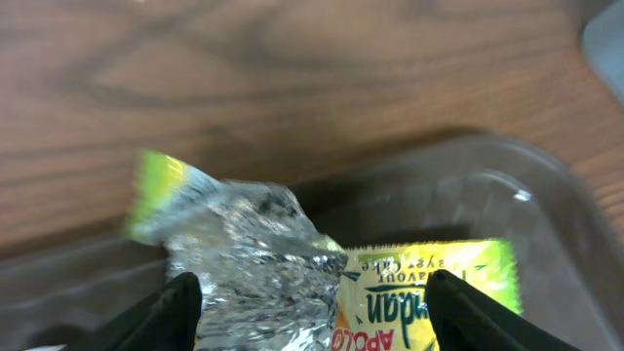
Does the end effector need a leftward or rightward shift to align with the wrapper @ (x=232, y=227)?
left
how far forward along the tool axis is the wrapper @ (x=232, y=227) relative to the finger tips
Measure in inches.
1.1 inches
